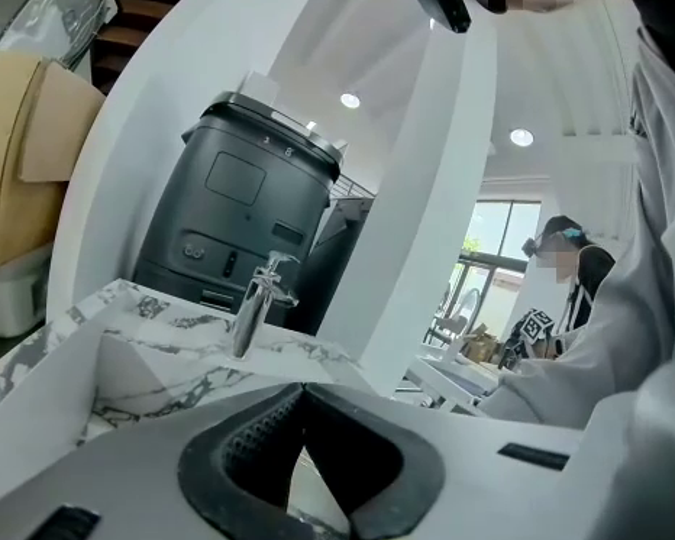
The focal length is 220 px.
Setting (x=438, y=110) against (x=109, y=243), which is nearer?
(x=109, y=243)

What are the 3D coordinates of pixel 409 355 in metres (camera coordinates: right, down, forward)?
(0.225, 0.259, 0.645)

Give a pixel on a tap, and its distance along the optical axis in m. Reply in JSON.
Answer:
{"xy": [257, 304], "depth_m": 0.307}

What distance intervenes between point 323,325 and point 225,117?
764 millimetres

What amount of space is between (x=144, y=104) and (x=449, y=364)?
4.981 feet

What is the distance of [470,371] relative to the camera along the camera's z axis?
0.91 metres

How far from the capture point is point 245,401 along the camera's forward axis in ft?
0.24

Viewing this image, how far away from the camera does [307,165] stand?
72.7cm

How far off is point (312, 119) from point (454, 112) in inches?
163.76

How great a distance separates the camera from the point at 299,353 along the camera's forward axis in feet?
1.36

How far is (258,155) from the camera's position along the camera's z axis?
61.9 cm

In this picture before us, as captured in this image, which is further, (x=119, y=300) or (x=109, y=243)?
(x=109, y=243)

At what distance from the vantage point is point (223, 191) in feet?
1.92

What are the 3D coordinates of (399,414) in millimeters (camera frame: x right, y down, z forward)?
(25, 54, 74)

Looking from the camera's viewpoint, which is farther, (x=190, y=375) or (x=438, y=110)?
(x=438, y=110)

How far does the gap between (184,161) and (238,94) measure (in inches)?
10.40

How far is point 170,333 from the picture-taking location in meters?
0.27

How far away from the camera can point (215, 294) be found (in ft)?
2.02
